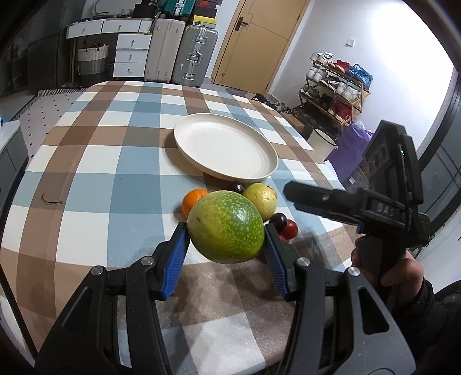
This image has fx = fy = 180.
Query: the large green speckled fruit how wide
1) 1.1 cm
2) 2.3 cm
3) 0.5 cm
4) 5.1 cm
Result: 4)
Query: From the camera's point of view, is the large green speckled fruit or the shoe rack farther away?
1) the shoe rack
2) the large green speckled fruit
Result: 1)
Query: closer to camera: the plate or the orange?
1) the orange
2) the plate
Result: 1)
